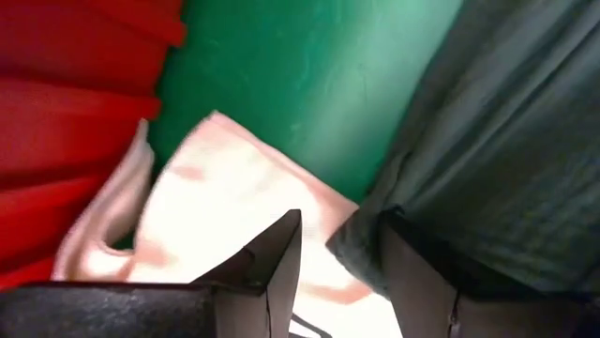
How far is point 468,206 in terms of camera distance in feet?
0.360

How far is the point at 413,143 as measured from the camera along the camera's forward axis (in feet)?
0.368

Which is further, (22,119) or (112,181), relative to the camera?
(112,181)

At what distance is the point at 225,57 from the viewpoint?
12.4 cm

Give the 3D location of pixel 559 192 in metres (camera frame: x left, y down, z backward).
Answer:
(-0.089, 0.007, -0.104)

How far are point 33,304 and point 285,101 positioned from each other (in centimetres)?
10.0

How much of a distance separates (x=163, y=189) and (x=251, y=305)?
91 mm

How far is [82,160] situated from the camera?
4.01 inches

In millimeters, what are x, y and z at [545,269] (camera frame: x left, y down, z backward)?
(-86, 34, -106)

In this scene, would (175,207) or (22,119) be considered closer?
(22,119)

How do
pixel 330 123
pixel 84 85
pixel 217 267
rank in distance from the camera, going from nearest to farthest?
1. pixel 217 267
2. pixel 84 85
3. pixel 330 123

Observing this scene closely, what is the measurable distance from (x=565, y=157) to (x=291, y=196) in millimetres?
98

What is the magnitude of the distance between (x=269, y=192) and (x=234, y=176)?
0.016 metres

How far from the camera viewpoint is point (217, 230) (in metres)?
0.128

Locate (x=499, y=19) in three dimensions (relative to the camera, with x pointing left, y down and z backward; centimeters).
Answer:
(-6.6, -5.1, -10.1)

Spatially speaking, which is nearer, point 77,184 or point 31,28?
point 31,28

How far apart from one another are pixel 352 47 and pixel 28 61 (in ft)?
0.317

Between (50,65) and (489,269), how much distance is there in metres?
0.116

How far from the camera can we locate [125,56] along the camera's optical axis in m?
0.100

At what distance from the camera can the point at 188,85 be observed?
12.9cm

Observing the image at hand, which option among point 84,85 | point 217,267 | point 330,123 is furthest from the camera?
point 330,123

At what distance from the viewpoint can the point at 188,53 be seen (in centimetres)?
12.7

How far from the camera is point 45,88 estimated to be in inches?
3.04
